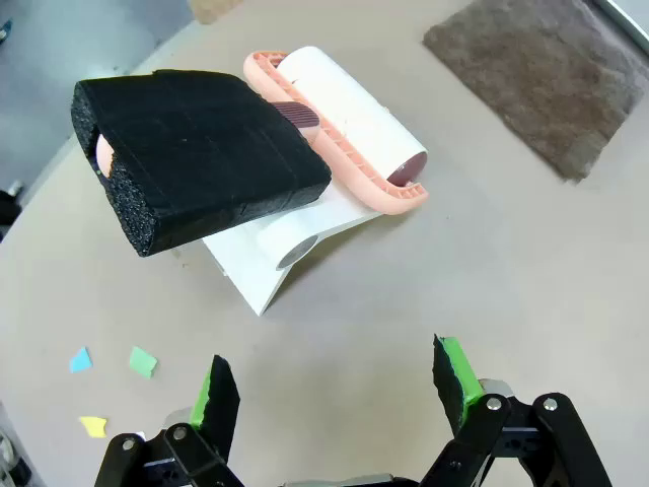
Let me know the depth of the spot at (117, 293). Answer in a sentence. Relative to the camera, the spot at (117, 293) sits at a depth of 25.9 centimetres.
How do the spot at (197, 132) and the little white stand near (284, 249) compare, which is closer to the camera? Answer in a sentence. Weighing the spot at (197, 132) against the little white stand near (284, 249) for camera distance, the nearer is the spot at (197, 132).
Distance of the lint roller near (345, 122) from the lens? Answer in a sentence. Looking through the camera, the lint roller near (345, 122) is about 18.5 centimetres away.
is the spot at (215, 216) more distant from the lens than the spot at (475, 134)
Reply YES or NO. NO
